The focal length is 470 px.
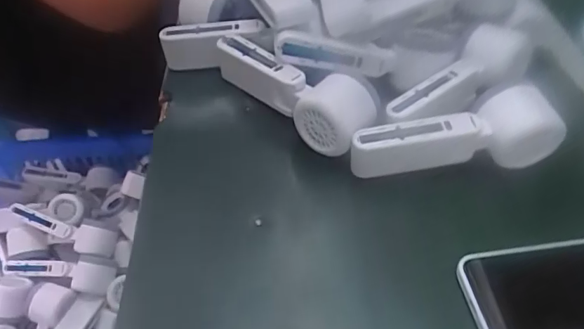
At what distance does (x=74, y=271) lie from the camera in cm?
70.1

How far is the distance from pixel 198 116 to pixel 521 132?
0.896 feet

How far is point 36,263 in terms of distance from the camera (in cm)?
69.7

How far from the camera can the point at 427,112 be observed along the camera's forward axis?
1.248 feet

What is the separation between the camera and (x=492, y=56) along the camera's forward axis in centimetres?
41.7

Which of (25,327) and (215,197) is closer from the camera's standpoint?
(215,197)

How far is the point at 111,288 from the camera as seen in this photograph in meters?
0.698

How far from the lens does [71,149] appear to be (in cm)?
83.7

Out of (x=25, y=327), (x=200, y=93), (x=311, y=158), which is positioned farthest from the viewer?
(x=25, y=327)

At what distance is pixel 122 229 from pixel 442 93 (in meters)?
0.563

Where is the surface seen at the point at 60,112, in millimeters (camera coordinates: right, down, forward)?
(-339, -77, 694)

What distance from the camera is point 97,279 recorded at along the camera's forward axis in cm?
70.1

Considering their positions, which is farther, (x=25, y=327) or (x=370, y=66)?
(x=25, y=327)

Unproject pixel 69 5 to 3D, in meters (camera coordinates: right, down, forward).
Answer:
(-0.255, -0.182, 0.542)

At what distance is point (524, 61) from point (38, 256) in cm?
68.9

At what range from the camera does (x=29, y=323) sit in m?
0.678

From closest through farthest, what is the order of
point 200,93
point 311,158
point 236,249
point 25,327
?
point 236,249
point 311,158
point 200,93
point 25,327

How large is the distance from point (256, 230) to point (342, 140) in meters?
0.099

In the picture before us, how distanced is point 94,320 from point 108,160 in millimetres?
282

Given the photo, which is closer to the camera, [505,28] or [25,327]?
[505,28]

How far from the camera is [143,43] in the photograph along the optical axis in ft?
1.521

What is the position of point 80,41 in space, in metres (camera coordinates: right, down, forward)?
(-0.240, -0.139, 0.537)

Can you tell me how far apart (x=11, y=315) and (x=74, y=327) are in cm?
9.3
